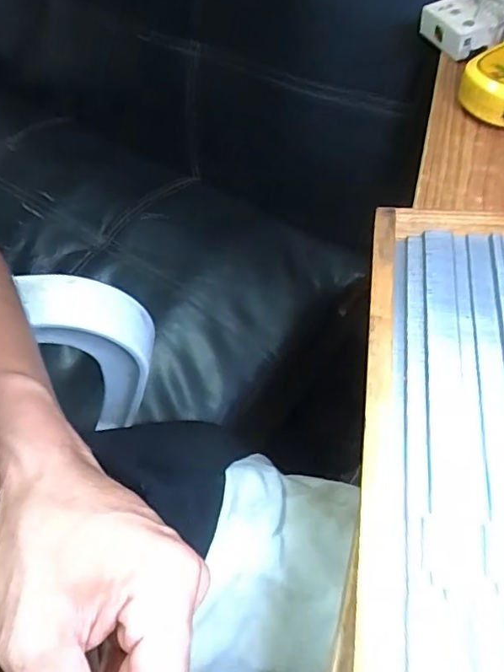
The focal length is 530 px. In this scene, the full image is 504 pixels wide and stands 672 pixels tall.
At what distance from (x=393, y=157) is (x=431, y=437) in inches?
27.10

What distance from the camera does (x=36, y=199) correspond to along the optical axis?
902 millimetres

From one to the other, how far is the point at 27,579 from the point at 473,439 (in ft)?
0.642

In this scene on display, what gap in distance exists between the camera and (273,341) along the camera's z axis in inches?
28.08

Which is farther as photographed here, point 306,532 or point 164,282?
point 164,282

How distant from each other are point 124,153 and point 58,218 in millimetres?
198

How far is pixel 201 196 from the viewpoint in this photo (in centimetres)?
86.9

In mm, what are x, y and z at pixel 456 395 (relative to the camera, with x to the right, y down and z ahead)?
(100, 28, 256)

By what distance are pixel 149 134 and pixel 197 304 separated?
503 millimetres

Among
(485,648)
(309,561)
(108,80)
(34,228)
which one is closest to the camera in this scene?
(485,648)

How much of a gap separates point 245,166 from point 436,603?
0.882m

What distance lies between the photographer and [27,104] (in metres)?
1.185

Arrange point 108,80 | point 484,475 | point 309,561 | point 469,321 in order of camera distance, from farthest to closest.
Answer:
point 108,80 > point 309,561 > point 469,321 > point 484,475

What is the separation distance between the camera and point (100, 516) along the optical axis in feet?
0.735

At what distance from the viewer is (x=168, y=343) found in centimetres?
72.9

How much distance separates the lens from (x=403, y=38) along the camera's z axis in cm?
64.3

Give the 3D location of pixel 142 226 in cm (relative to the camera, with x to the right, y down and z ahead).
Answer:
(-17.4, -17.6, 84.0)

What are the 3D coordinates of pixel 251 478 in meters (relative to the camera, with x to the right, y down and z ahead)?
(0.000, 0.117, 0.447)

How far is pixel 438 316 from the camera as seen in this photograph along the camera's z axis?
0.276 m

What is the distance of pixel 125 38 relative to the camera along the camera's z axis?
0.908m

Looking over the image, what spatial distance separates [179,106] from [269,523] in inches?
31.60

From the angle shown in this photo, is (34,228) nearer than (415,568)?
No

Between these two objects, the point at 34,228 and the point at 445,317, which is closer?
the point at 445,317
